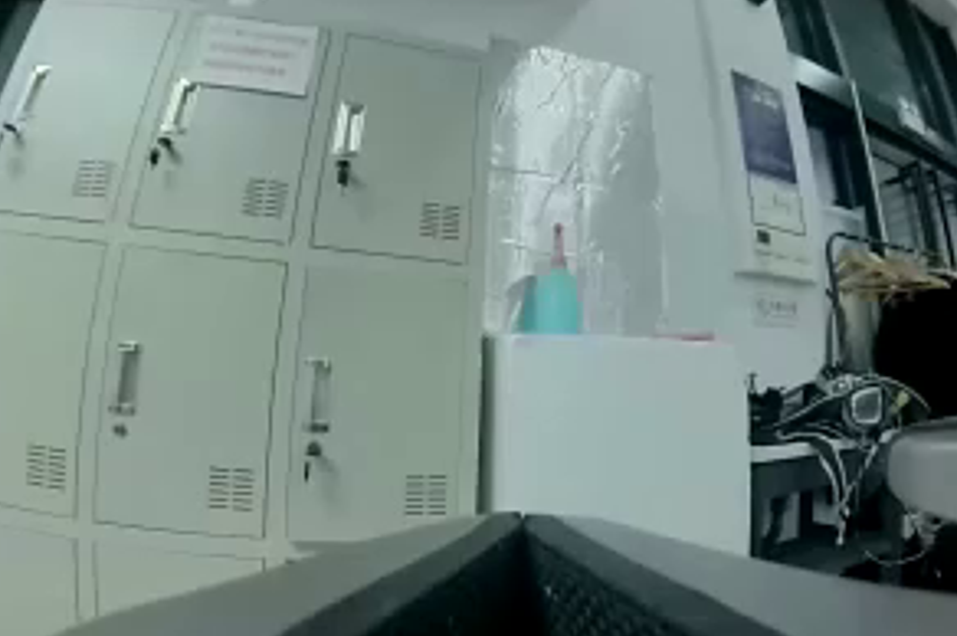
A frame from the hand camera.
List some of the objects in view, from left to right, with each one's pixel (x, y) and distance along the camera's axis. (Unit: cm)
white cabinet: [129, 572], 54.5 cm
white cabinet: [188, 372], 64.3 cm
gray metal locker: [221, 162], 72.0 cm
white paper sign: [231, 50], 75.9 cm
gray metal locker: [381, 352], 75.0 cm
gray metal locker: [398, 175], 82.2 cm
teal bottle: [552, 299], 87.0 cm
white paper sign: [768, 309], 165.5 cm

